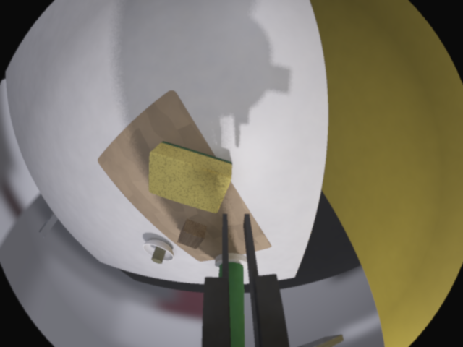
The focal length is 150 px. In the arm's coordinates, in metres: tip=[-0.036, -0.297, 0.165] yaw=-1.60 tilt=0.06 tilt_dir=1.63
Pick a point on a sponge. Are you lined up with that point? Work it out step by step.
Sponge: at (189, 176)
Spot straight below the gripper: (236, 170)
Gap right in the picture ≈ -0.057 m
Gap up in the picture ≈ 0.012 m (as if seen from straight overhead; perspective puts the point's pixel below the landing spot)
Picture right, in the arm's axes = (cos(yaw), sin(yaw)) = (cos(-1.60), sin(-1.60)) = (-0.029, -1.000)
Picture up, in the arm's axes = (-sin(yaw), cos(yaw)) = (1.000, -0.029)
Move = gap right × picture right + gap up × picture up = -0.057 × (-0.029, -1.000) + 0.012 × (1.000, -0.029) = (0.014, 0.057) m
Goal = tip + move = (-0.036, -0.297) + (0.014, 0.057) = (-0.022, -0.240) m
Length of the move = √(0.014² + 0.057²) = 0.059 m
Lined up (within 0.02 m)? 0.059 ≥ 0.02, so no
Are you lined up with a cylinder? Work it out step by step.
Cylinder: at (158, 255)
Spot straight below the gripper: (236, 170)
Gap right in the picture ≈ -0.181 m
Gap up in the picture ≈ -0.231 m
Picture right, in the arm's axes = (cos(yaw), sin(yaw)) = (cos(-1.60), sin(-1.60)) = (-0.029, -1.000)
Picture up, in the arm's axes = (-sin(yaw), cos(yaw)) = (1.000, -0.029)
Move = gap right × picture right + gap up × picture up = -0.181 × (-0.029, -1.000) + (-0.231) × (1.000, -0.029) = (-0.226, 0.188) m
Goal = tip + move = (-0.036, -0.297) + (-0.226, 0.188) = (-0.262, -0.109) m
Length of the move = √((-0.226)² + 0.188²) = 0.294 m
Lined up (within 0.02 m)? 0.294 ≥ 0.02, so no
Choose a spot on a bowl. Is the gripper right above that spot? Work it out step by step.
Bowl: at (161, 244)
Spot straight below the gripper: (236, 170)
Gap right in the picture ≈ -0.167 m
Gap up in the picture ≈ -0.199 m
Picture right, in the arm's axes = (cos(yaw), sin(yaw)) = (cos(-1.60), sin(-1.60)) = (-0.029, -1.000)
Picture up, in the arm's axes = (-sin(yaw), cos(yaw)) = (1.000, -0.029)
Move = gap right × picture right + gap up × picture up = -0.167 × (-0.029, -1.000) + (-0.199) × (1.000, -0.029) = (-0.194, 0.173) m
Goal = tip + move = (-0.036, -0.297) + (-0.194, 0.173) = (-0.230, -0.124) m
Length of the move = √((-0.194)² + 0.173²) = 0.260 m
Lined up (within 0.02 m)? 0.260 ≥ 0.02, so no
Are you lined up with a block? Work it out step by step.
Block: at (192, 234)
Spot straight below the gripper: (236, 170)
Gap right in the picture ≈ -0.076 m
Gap up in the picture ≈ -0.119 m
Picture right, in the arm's axes = (cos(yaw), sin(yaw)) = (cos(-1.60), sin(-1.60)) = (-0.029, -1.000)
Picture up, in the arm's axes = (-sin(yaw), cos(yaw)) = (1.000, -0.029)
Move = gap right × picture right + gap up × picture up = -0.076 × (-0.029, -1.000) + (-0.119) × (1.000, -0.029) = (-0.117, 0.079) m
Goal = tip + move = (-0.036, -0.297) + (-0.117, 0.079) = (-0.153, -0.218) m
Length of the move = √((-0.117)² + 0.079²) = 0.141 m
Lined up (within 0.02 m)? 0.141 ≥ 0.02, so no
